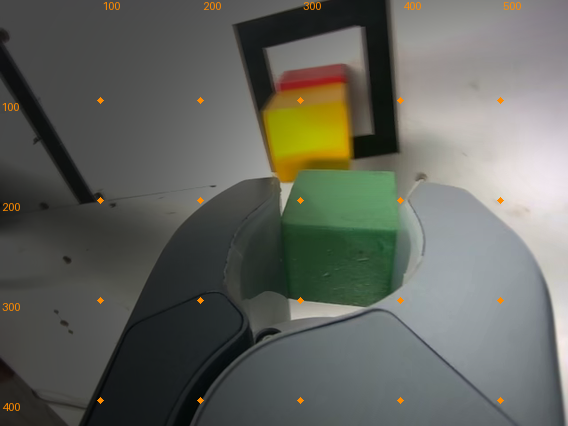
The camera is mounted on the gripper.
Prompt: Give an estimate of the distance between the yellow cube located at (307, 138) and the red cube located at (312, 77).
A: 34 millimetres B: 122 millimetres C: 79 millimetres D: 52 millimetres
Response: D

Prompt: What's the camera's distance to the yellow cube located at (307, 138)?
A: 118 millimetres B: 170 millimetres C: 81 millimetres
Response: B

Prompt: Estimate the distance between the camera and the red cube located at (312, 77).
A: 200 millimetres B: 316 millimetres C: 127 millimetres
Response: A

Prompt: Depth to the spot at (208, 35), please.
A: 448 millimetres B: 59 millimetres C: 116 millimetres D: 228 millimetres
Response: D

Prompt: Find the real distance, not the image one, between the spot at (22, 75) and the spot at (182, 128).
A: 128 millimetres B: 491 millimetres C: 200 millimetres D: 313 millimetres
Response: A

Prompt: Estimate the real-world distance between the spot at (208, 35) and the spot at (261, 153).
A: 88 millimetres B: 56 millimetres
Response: A

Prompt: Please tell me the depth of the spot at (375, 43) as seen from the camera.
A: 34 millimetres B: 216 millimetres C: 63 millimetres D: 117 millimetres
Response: B

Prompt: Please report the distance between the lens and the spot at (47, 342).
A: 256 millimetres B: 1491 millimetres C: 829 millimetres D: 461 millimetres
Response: D

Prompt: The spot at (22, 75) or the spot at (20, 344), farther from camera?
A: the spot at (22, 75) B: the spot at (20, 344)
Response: B

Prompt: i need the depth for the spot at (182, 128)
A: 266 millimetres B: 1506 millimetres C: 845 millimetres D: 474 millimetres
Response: A

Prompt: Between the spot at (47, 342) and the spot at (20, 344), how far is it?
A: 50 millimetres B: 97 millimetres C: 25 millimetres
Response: A

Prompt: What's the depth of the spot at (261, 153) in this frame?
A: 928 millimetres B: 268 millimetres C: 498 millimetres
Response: B

